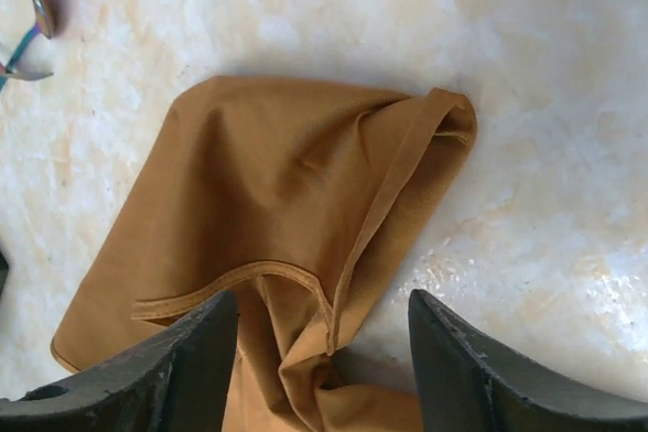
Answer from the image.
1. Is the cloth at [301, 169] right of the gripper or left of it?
left
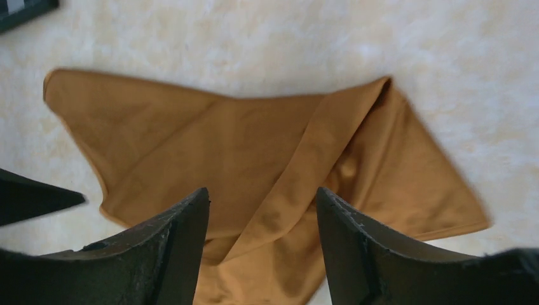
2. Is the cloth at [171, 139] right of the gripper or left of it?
left
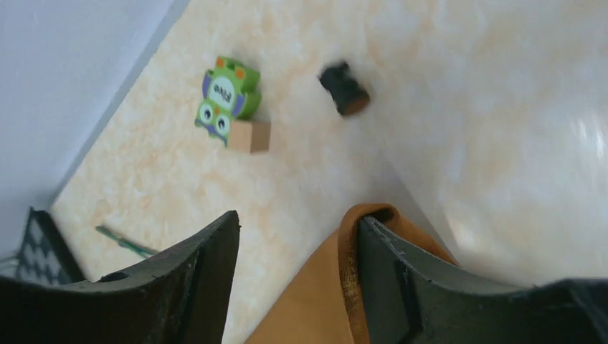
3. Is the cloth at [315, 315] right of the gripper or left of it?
right
